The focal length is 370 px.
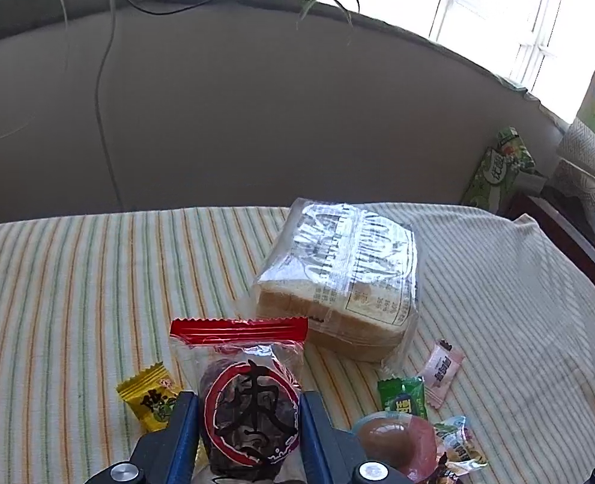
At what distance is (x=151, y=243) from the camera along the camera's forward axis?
0.228m

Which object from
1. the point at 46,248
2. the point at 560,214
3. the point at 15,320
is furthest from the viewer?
the point at 560,214

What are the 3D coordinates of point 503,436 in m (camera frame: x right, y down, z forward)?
(0.129, 0.108, 0.174)

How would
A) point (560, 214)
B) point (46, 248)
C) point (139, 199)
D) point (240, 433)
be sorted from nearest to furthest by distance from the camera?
point (240, 433) < point (46, 248) < point (139, 199) < point (560, 214)

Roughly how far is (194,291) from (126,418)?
0.086 metres

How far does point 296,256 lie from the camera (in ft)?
0.656

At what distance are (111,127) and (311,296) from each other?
1.583ft

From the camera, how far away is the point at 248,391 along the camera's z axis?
0.104 meters

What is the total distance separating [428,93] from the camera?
708 millimetres

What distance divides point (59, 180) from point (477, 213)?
609mm

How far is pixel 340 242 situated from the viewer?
0.217 metres

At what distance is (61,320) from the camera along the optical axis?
0.163 metres

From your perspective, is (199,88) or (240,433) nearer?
(240,433)

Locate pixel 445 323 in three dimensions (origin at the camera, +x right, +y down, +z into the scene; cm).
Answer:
(10.5, 5.3, 24.0)

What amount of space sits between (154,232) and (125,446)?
0.486 feet

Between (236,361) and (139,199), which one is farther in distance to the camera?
(139,199)

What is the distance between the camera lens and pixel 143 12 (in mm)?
423

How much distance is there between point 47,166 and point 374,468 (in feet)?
2.012

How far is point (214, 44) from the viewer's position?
1.625 feet

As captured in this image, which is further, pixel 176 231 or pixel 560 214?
pixel 560 214

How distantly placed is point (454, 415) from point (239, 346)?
0.142m

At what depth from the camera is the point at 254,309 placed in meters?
0.190

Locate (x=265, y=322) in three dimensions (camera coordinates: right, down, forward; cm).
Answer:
(-1.2, 3.0, 13.3)
